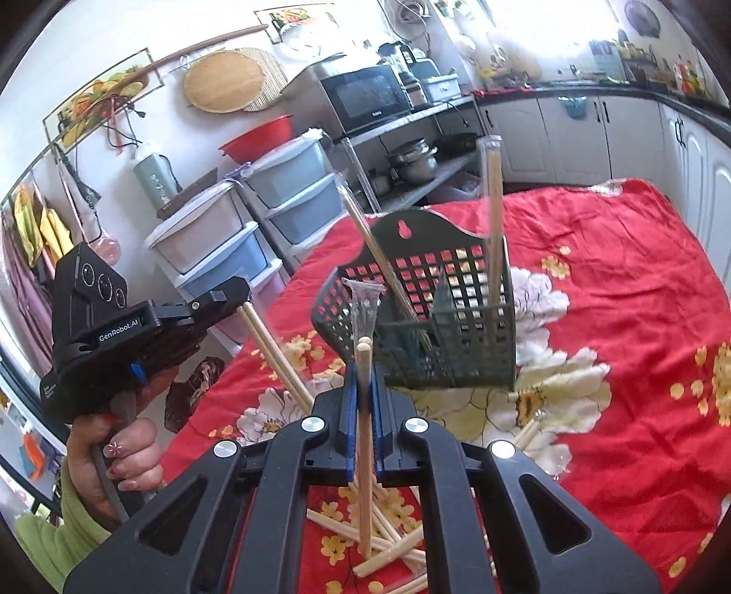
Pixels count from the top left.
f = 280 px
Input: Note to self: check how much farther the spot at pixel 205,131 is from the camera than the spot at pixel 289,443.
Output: The gap is 0.821 metres.
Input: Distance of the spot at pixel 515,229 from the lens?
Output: Looks like 0.398 metres.
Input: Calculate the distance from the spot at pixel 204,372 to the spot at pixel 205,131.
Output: 0.989 metres
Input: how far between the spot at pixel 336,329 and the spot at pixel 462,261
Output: Estimated: 0.129 metres.
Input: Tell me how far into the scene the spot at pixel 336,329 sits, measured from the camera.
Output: Around 0.253 metres.
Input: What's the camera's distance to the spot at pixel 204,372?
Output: Depth: 0.915 metres.
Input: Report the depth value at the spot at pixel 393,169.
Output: Its depth is about 1.325 metres.
